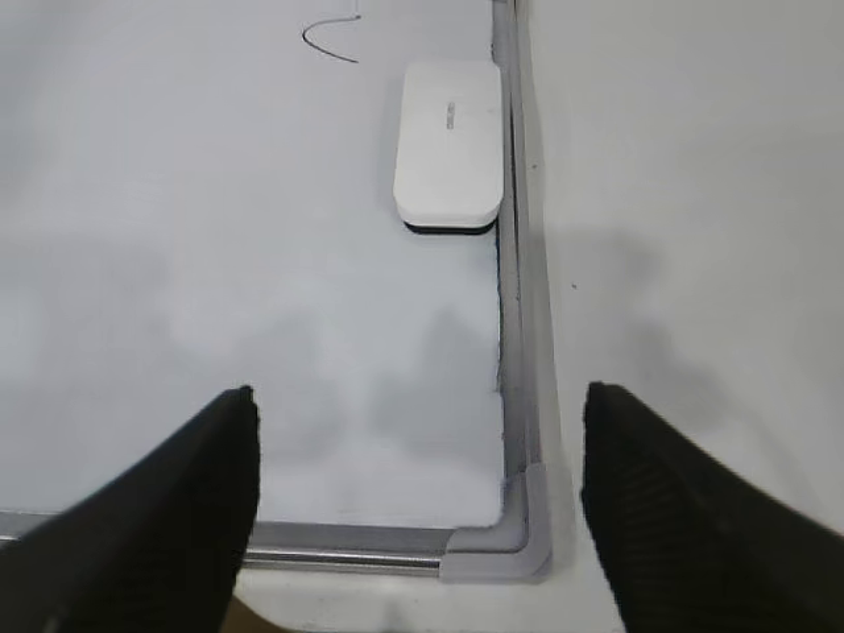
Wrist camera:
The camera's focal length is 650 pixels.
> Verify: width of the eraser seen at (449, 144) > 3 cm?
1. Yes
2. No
1
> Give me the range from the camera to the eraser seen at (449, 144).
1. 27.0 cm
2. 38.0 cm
2
